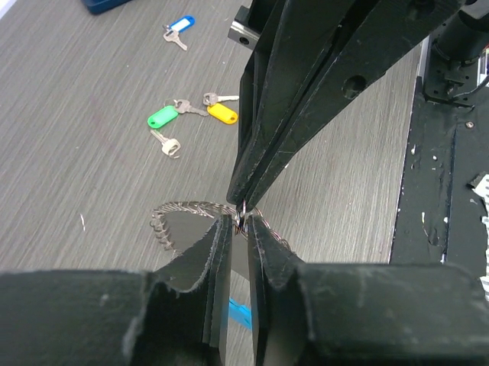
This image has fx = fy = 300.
Input: Measure the sideways offset of the green key at x=166, y=114 from the jaws. In mm, please.
Output: left by 106 mm
Input: How much more must the gripper move forward for its fingers to be level with the green key at x=166, y=114? In mm, please.
Output: 269 mm
Input: lateral offset of the plain silver key at x=211, y=98 from the gripper fingers? In mm, please.
Output: left by 44 mm
